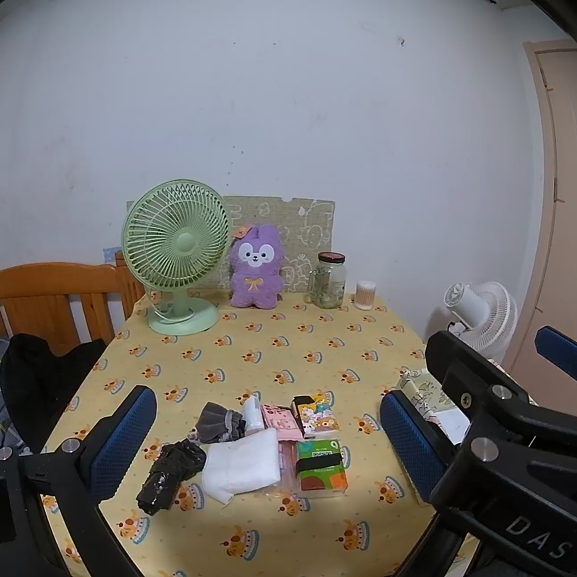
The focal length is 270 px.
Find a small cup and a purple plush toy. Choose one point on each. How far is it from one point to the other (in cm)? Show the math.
Small cup: pixel (364, 299), depth ~ 72.6 cm
Purple plush toy: pixel (255, 255), depth ~ 68.7 cm
Difference across the image ~ 31.8 cm
Depth difference = 72.6 - 68.7 = 3.9 cm
Straight-line distance = sqrt(difference across the image**2 + depth difference**2) = sqrt(31.8**2 + 3.9**2) = 32.0 cm
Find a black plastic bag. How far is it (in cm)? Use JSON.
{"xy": [181, 459], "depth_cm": 26.9}
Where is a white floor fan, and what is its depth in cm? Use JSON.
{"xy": [487, 311], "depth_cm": 68.2}
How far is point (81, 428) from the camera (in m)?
0.311
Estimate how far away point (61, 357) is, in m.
0.800
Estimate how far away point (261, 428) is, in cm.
33.1
